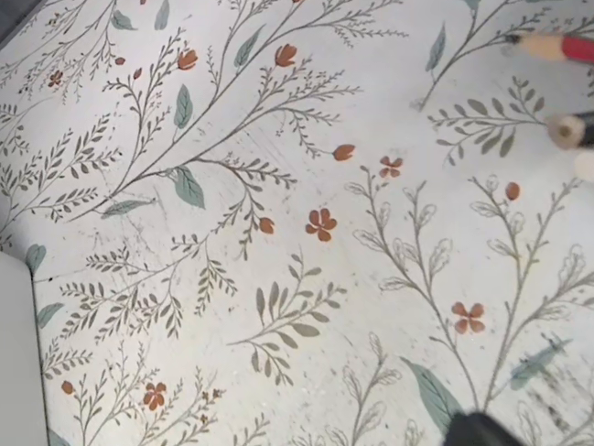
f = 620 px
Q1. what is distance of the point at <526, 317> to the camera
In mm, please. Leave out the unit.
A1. 303

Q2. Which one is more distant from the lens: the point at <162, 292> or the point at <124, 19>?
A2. point at <124, 19>

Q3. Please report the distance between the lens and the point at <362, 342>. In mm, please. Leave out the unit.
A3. 324

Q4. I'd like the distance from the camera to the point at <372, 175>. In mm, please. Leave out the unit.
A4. 344

